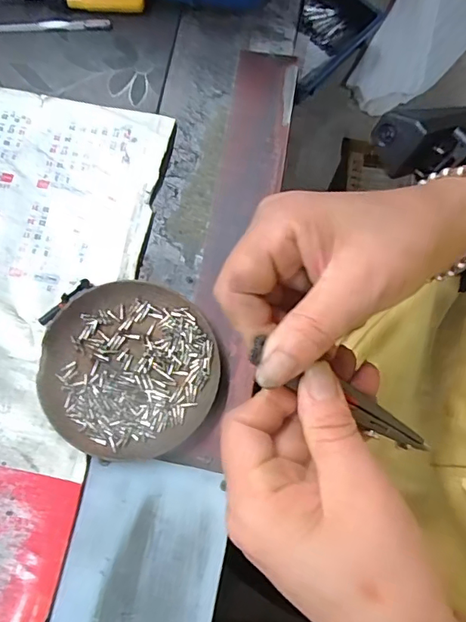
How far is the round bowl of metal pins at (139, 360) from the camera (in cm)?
32.1
